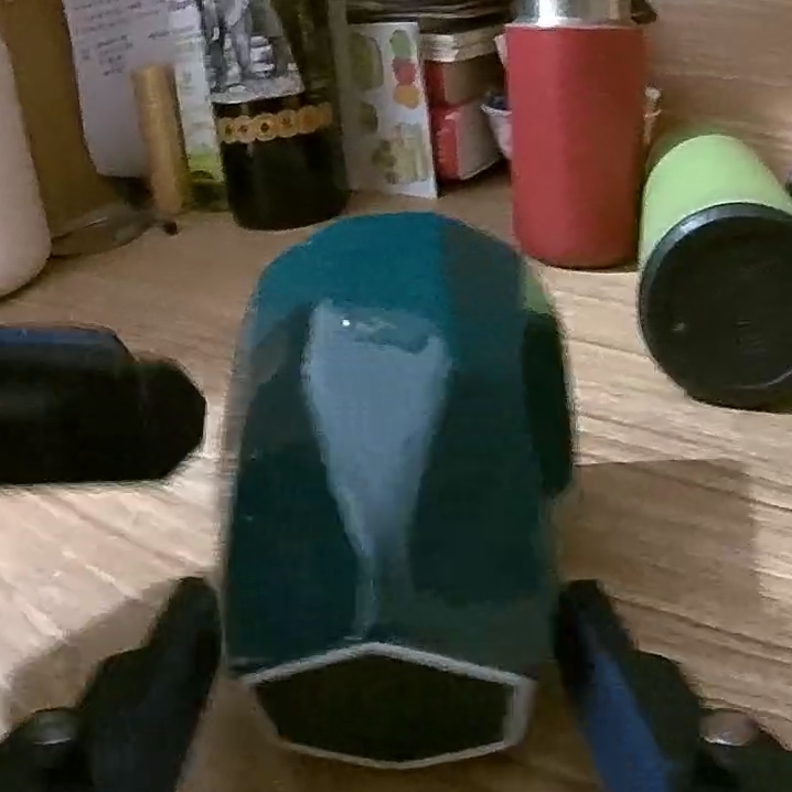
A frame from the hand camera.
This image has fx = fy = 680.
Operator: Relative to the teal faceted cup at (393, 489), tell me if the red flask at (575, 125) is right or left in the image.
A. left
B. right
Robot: B
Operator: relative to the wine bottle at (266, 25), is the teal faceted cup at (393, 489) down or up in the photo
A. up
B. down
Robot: B
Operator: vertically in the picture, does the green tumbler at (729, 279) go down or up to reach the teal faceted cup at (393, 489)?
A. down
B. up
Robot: A
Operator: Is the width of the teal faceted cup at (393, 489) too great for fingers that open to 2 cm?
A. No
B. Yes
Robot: B
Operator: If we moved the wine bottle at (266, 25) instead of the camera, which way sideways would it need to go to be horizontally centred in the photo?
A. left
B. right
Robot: B
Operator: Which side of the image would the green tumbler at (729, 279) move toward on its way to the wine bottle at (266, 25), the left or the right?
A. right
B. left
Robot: B
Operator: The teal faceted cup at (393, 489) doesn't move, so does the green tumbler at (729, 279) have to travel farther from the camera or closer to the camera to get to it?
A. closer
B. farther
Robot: A
